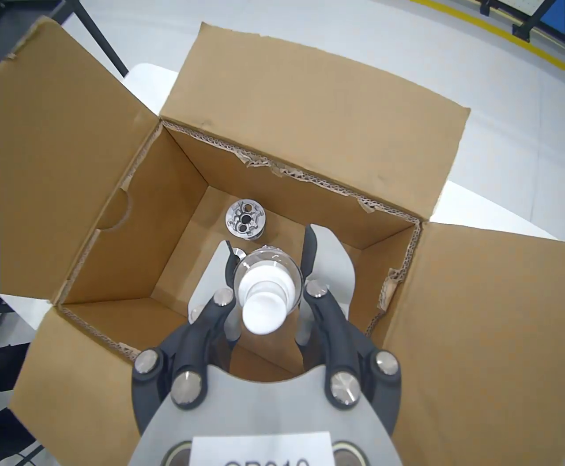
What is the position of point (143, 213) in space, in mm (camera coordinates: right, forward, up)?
(-170, 271, 22)

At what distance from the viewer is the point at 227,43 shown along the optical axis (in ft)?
0.763

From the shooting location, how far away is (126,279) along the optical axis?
288 mm

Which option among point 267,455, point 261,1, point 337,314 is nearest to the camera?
point 267,455

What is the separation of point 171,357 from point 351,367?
5.9 centimetres

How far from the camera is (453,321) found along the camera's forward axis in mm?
154

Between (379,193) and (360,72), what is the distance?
0.130 metres

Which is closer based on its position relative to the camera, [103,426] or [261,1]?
[103,426]

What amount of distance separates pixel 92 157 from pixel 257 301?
0.231 metres

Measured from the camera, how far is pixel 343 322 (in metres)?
0.076

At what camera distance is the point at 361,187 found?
202 millimetres

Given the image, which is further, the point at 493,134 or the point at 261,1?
the point at 261,1

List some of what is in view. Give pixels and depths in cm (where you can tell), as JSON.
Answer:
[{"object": "white-capped clear bottle", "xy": [265, 292]}, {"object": "open box", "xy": [309, 110], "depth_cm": 21.4}]

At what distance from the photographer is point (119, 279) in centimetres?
27.5

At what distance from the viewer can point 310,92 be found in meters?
0.215

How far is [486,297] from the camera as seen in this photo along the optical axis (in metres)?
0.147

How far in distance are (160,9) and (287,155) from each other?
2318 mm

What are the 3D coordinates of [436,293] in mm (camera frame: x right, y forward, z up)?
(132, 169, -51)
